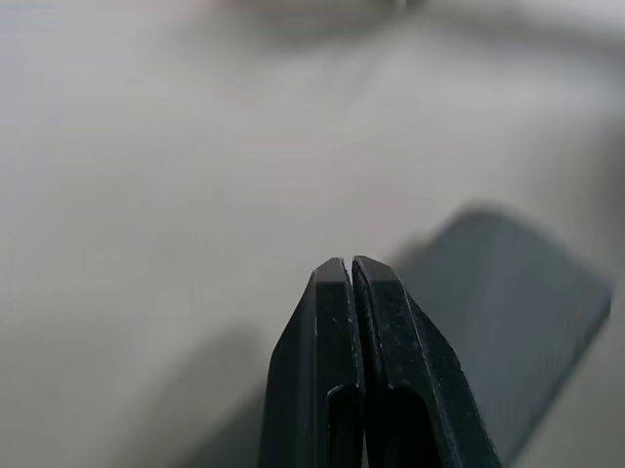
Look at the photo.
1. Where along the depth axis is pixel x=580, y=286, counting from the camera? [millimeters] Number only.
143
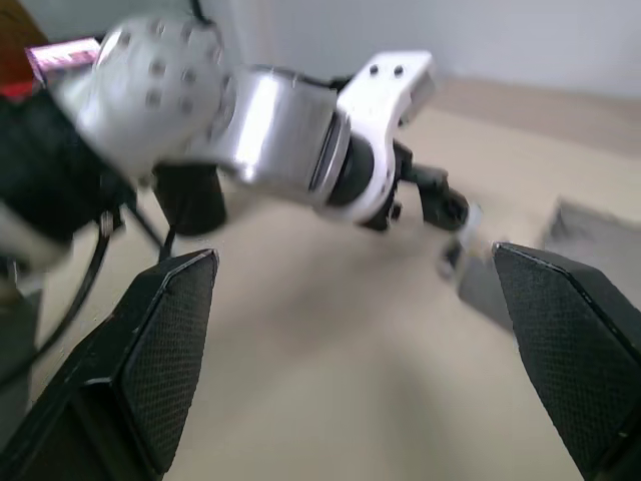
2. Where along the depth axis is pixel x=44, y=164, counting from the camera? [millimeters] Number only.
155
